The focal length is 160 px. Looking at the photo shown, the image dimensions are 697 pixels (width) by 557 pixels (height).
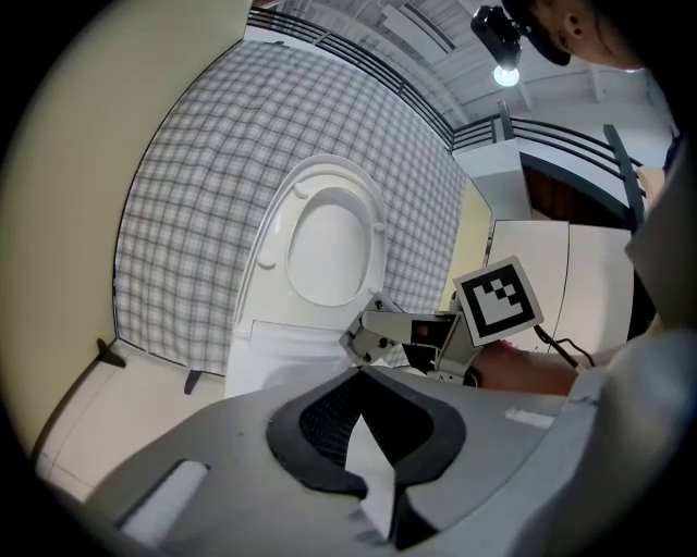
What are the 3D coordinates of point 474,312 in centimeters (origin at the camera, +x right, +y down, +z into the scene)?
(10.6, 2.9, 12.0)

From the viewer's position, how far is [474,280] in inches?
4.98

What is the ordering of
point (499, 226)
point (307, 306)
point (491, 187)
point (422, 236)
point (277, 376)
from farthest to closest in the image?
point (491, 187), point (499, 226), point (422, 236), point (307, 306), point (277, 376)

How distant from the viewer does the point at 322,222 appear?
45.3 cm

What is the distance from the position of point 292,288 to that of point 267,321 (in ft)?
0.312

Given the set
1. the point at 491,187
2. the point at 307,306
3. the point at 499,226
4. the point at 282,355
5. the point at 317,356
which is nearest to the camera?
the point at 282,355

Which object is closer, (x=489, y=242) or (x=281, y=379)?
(x=281, y=379)

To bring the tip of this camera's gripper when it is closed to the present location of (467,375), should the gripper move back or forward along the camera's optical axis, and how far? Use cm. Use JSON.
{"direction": "forward", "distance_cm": 2.0}

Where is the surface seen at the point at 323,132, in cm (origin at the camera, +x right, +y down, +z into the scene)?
(-11.5, -64.6, 57.1)

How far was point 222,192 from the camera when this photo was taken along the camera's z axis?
1.560 feet

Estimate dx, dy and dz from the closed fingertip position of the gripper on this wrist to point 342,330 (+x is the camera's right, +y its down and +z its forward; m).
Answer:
(-0.029, 0.088, 0.331)

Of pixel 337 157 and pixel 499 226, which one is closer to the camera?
pixel 337 157

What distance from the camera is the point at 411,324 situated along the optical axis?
172 millimetres

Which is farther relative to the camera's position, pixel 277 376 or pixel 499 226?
pixel 499 226

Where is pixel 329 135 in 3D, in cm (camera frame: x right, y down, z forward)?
(-9.2, -63.4, 58.2)

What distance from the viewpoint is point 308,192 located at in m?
0.368

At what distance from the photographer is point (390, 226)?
0.814 m

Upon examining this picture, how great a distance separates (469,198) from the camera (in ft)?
3.903

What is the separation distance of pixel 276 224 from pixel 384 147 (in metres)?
0.762

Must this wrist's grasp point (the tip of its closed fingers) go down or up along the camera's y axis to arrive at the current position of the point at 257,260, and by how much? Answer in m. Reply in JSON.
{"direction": "up", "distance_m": 0.093}

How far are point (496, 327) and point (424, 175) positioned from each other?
3.590 ft

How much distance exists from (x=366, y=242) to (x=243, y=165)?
0.554 meters

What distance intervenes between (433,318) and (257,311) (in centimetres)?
34.2

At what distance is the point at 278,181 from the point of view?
0.545 metres

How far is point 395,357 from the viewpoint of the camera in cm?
104.8

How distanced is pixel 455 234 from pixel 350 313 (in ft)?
3.873

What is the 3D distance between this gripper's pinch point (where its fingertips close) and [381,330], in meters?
0.090
